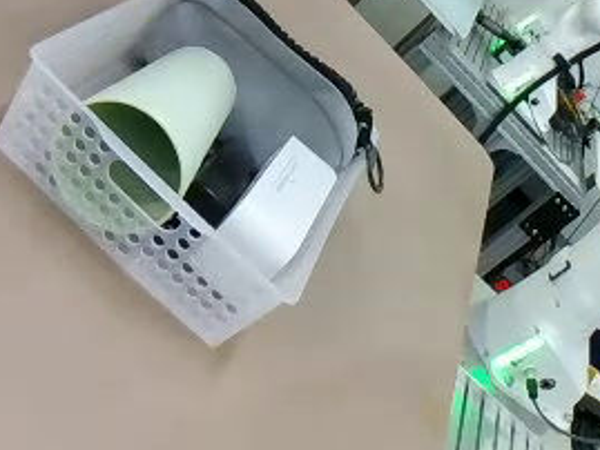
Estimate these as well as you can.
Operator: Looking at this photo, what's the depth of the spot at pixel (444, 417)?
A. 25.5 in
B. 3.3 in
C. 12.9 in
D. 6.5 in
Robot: A.
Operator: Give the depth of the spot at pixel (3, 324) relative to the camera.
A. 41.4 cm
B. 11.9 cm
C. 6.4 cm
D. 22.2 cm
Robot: A.
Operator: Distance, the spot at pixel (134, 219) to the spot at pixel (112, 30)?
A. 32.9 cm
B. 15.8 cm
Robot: B.
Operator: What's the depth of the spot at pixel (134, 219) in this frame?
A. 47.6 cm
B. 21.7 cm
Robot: A.
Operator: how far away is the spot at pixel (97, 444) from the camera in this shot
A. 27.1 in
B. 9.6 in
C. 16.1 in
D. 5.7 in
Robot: C.
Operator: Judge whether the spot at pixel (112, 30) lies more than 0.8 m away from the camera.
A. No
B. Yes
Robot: A.
